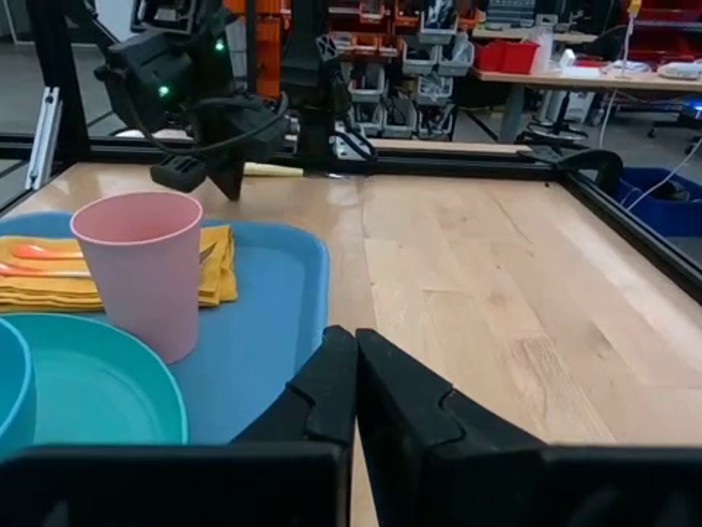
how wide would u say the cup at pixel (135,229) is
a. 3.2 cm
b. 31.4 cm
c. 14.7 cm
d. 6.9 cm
d. 6.9 cm
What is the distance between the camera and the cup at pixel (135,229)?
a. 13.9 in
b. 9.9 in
a. 13.9 in
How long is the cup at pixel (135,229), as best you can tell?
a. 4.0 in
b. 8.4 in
a. 4.0 in
